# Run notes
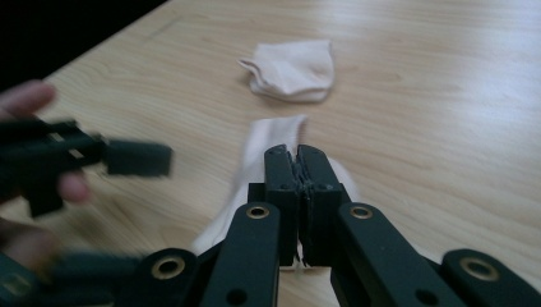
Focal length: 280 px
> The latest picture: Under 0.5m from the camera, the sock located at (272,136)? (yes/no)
Yes.
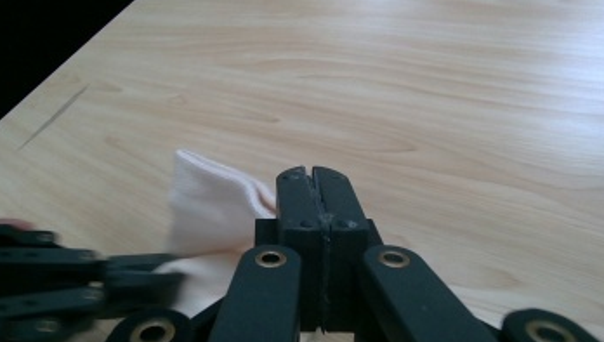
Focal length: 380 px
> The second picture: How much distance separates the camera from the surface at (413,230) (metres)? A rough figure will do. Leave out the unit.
0.20
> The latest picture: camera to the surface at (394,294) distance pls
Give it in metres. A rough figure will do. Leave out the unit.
0.06
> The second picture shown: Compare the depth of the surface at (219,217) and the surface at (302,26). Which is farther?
surface at (302,26)
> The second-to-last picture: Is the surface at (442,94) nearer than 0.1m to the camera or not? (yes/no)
No.
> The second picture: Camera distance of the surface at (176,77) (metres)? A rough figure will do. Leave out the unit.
0.34
